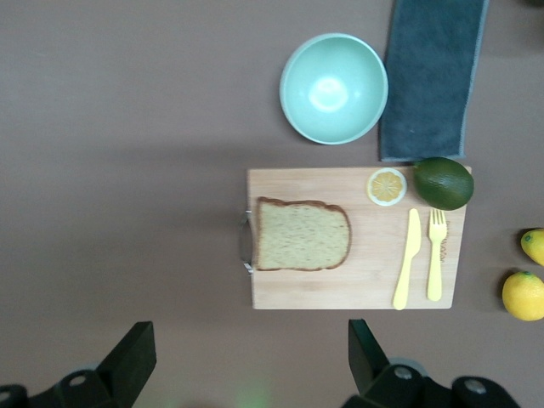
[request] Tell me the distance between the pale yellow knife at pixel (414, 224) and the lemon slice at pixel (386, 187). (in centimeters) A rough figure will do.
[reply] 8 centimeters.
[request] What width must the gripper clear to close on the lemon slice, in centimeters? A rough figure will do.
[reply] 6 centimeters.
